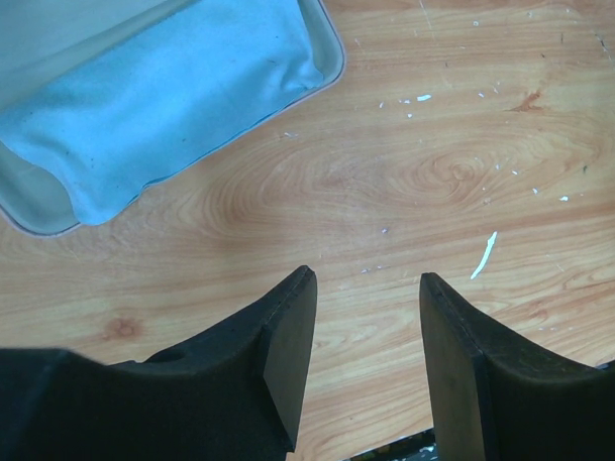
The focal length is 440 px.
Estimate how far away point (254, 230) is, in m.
0.23
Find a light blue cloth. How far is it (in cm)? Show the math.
Position in the image: (176, 91)
Endpoints: (48, 170), (301, 16)
Size in pixels = √((301 − 48)² + (170 − 16)²) = 296 px
Real size ≈ 12.8 cm
Distance = focal length × real size ÷ size in pixels = 440 × 12.8 ÷ 296 = 19.0 cm
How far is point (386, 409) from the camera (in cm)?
27.2
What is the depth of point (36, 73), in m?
0.18
